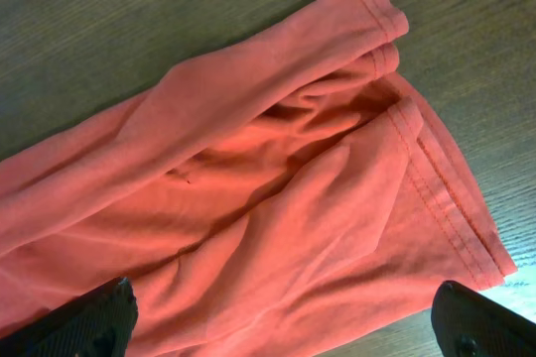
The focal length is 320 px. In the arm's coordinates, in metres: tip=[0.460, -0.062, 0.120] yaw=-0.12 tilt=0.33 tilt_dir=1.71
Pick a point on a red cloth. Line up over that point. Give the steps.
Red cloth: at (265, 188)
Where the gripper would land: (299, 213)
Error right in the image ≈ -0.024 m
Error up in the image ≈ 0.013 m
Image right, in the arm's axes = (cos(yaw), sin(yaw)) = (cos(-0.12), sin(-0.12)) = (0.993, -0.120)
Image up, in the arm's axes = (-sin(yaw), cos(yaw)) = (0.120, 0.993)
Move = error right × image right + error up × image up = -0.024 × (0.993, -0.120) + 0.013 × (0.120, 0.993) = (-0.022, 0.016) m
Target = tip + move = (0.460, -0.062) + (-0.022, 0.016) = (0.438, -0.046) m
Distance to move = √((-0.022)² + 0.016²) = 0.027 m
Lined up before the move (within 0.02 m)? 0.027 ≥ 0.02, so no
